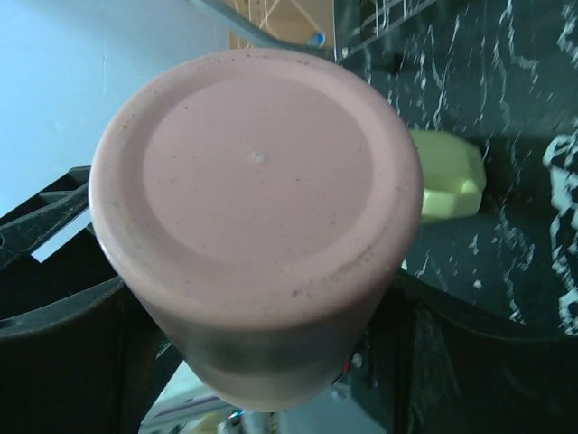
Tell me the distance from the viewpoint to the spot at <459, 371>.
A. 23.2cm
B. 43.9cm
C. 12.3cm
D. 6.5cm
D
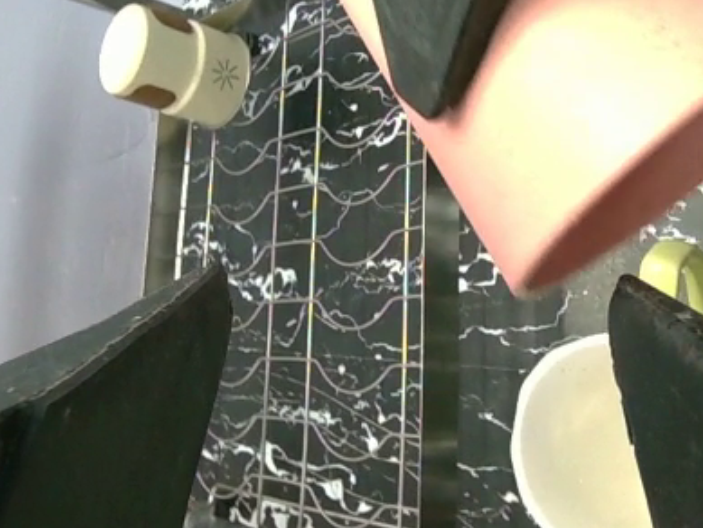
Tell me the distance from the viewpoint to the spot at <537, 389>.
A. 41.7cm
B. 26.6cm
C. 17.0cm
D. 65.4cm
B
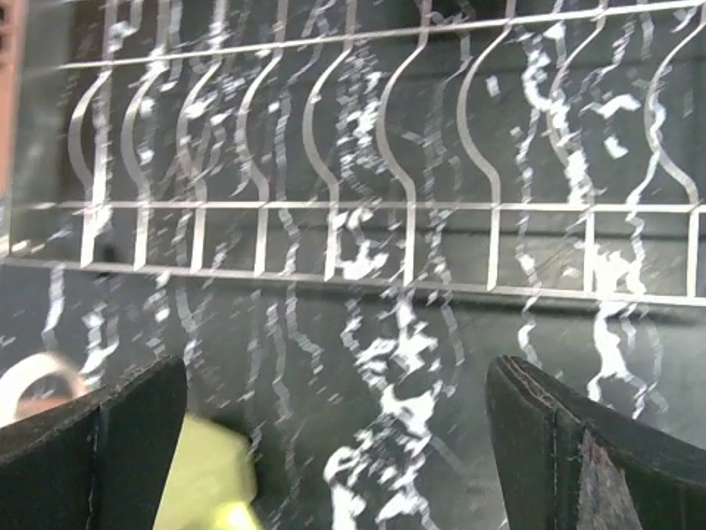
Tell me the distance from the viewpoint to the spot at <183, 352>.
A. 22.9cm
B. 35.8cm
B
